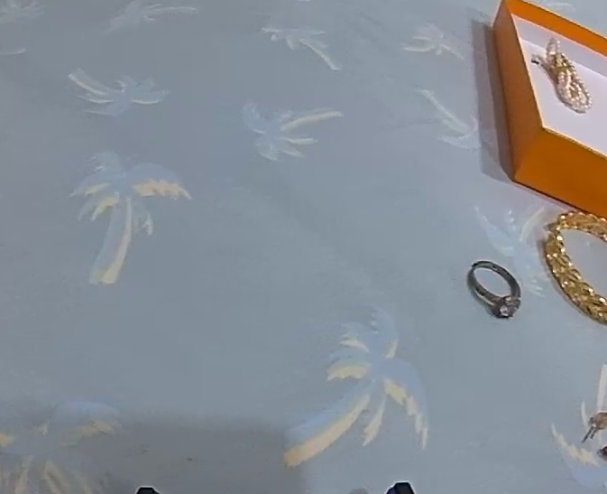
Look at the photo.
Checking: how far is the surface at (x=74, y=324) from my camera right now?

about 15.1 centimetres

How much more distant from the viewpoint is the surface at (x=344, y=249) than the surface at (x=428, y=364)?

about 2.5 centimetres

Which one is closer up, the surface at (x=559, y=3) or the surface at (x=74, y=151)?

the surface at (x=74, y=151)

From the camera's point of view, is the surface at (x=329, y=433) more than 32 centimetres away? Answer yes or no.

no

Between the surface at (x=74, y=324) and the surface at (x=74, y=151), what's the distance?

about 8.2 centimetres

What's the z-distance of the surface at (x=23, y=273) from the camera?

about 16.0 centimetres

